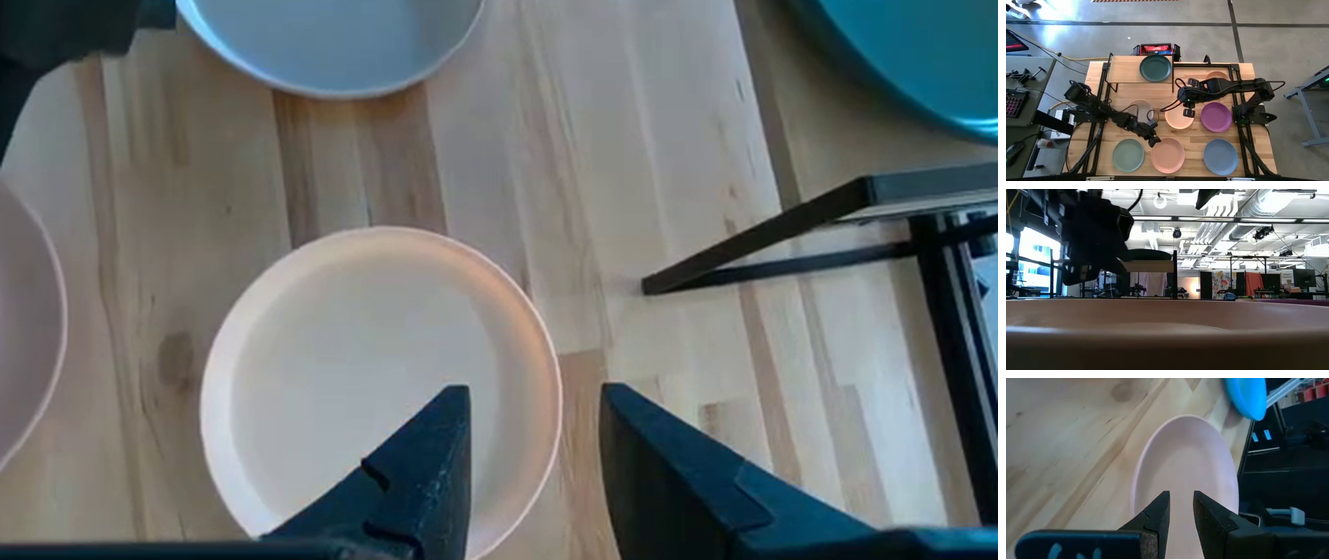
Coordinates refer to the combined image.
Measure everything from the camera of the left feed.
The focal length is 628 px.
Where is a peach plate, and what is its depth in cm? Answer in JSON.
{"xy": [373, 381], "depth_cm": 34.4}
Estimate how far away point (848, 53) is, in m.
0.225
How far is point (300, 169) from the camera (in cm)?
35.3
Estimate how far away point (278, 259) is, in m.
0.345
